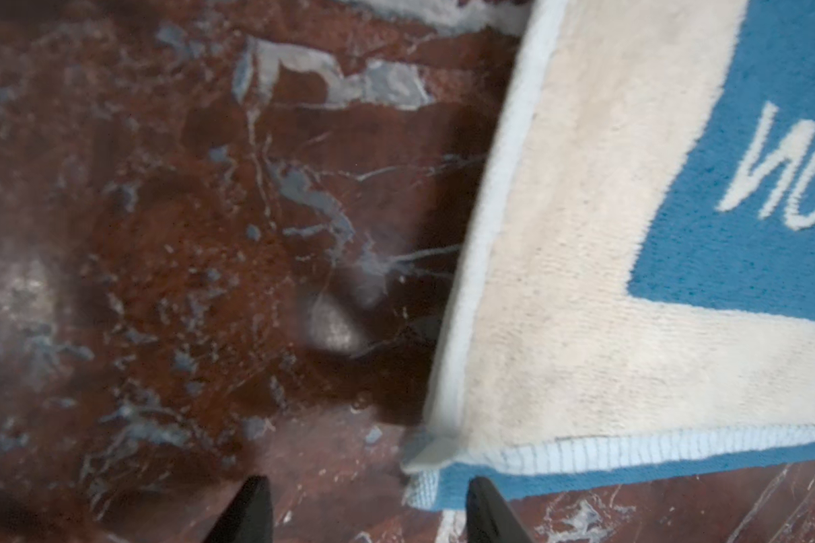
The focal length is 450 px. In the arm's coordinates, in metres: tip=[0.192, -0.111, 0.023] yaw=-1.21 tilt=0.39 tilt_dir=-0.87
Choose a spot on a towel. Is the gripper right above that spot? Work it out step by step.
Towel: at (737, 266)
Going straight down, the gripper lands at: (339, 447)
Gap right in the picture ≈ 0.110 m
Gap up in the picture ≈ 0.033 m
Picture right, in the arm's axes = (cos(yaw), sin(yaw)) = (cos(-1.21), sin(-1.21)) = (0.353, -0.936)
Picture up, in the arm's axes = (-sin(yaw), cos(yaw)) = (0.936, 0.353)
Move = gap right × picture right + gap up × picture up = 0.110 × (0.353, -0.936) + 0.033 × (0.936, 0.353) = (0.070, -0.091) m
Target = tip + move = (0.192, -0.111) + (0.070, -0.091) = (0.262, -0.202) m
Distance to move = √(0.070² + (-0.091)²) = 0.115 m
Lined up (within 0.02 m)? 0.115 ≥ 0.02, so no
